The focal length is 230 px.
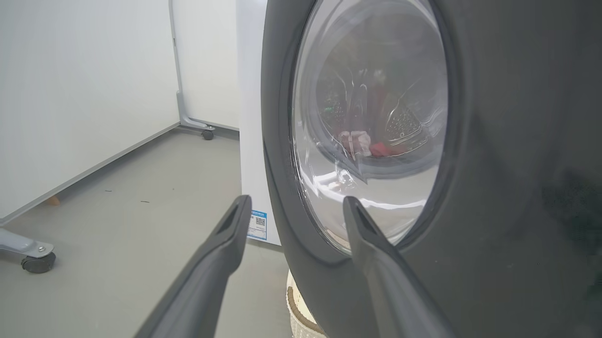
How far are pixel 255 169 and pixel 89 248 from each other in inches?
19.57

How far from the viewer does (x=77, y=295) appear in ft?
1.541

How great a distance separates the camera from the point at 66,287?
0.481m

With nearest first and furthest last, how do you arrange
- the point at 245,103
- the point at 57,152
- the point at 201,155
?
the point at 245,103 < the point at 57,152 < the point at 201,155

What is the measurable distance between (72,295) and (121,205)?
1.054 ft

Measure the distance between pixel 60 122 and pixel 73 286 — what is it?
1.523 ft

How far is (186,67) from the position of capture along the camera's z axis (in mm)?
1044

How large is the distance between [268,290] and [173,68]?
106.6 centimetres

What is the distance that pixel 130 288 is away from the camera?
1.655 feet

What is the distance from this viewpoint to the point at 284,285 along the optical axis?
0.566 m

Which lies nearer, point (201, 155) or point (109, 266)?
point (109, 266)

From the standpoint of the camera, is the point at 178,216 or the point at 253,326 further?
the point at 178,216

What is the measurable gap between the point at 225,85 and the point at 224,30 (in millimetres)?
221

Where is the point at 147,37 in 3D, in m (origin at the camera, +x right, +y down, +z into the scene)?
(-0.597, -0.568, 0.846)

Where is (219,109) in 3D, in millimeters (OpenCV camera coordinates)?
(-404, -365, 1110)

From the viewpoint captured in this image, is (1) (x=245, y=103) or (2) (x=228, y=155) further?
(2) (x=228, y=155)

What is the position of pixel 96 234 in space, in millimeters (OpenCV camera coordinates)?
(-574, 142, 614)

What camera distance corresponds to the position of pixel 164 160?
98.8 centimetres

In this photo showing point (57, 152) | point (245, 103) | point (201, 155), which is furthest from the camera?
point (201, 155)

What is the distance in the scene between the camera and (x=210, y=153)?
1.090 meters

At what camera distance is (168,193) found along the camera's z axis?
2.638 feet

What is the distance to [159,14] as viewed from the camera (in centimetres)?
87.0

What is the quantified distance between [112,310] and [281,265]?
1.248ft
